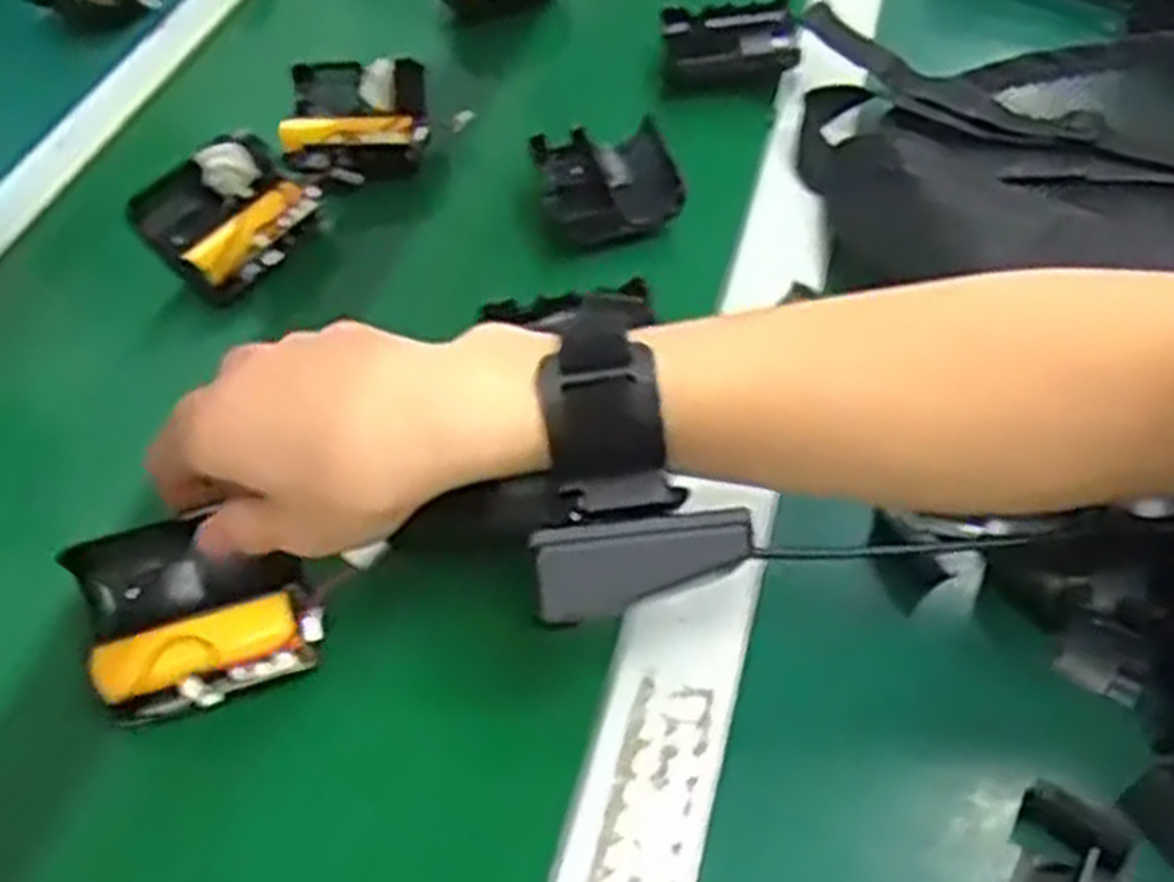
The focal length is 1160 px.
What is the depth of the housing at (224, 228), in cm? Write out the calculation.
Endpoints: (274, 154), (165, 263)
Actual size ≈ 8.1 cm
Size in the image = √((274 - 165)² + (263 - 154)²) = 154 px
Depth = focal length × actual size / size in the image = 1160 × 8.1 / 154 = 61.0 cm
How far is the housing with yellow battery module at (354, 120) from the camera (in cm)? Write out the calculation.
Endpoints: (278, 125), (430, 125)
Actual size ≈ 8.7 cm
Size in the image = 430 - 278 = 152 px
Depth = focal length × actual size / size in the image = 1160 × 8.7 / 152 = 66.4 cm
